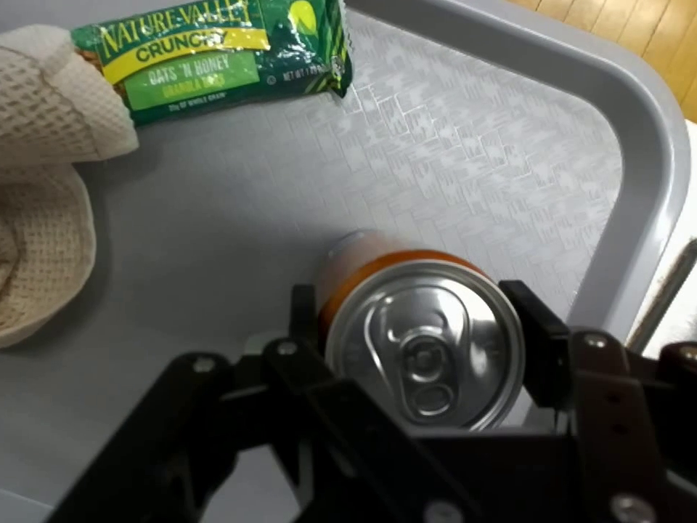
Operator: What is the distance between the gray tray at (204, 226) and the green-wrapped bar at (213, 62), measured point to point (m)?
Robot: 0.071 metres.
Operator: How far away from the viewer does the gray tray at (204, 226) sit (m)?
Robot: 0.236 metres.
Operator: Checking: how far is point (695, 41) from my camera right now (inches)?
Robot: 43.4 inches.
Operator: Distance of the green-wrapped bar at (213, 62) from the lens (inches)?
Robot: 8.1 inches.
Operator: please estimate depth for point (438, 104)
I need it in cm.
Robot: 23.7 centimetres.
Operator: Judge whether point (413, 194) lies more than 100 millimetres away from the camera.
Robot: Yes.
